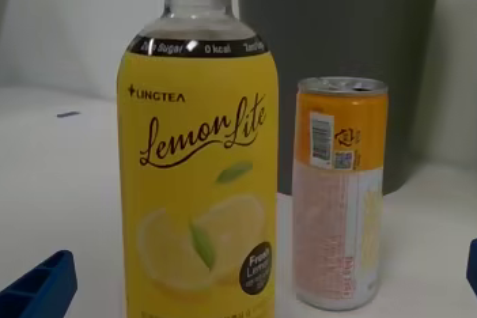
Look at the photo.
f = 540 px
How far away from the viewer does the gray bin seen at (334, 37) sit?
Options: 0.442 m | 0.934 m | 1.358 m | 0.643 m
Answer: 0.442 m
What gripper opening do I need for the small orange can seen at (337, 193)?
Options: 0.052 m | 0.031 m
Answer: 0.052 m
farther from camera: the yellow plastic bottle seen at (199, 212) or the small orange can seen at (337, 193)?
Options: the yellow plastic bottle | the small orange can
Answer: the small orange can
